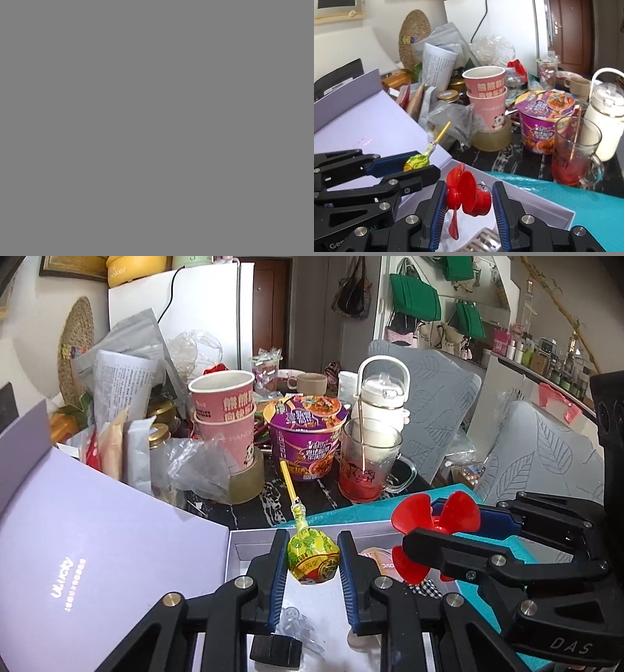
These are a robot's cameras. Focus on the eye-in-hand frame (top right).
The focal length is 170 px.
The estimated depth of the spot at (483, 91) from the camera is 334 millimetres.
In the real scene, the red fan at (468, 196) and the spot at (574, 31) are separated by 3824 millimetres, point to point.
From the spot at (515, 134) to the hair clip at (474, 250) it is 325 millimetres.
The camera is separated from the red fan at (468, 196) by 97 millimetres.
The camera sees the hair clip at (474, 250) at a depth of 160 millimetres.
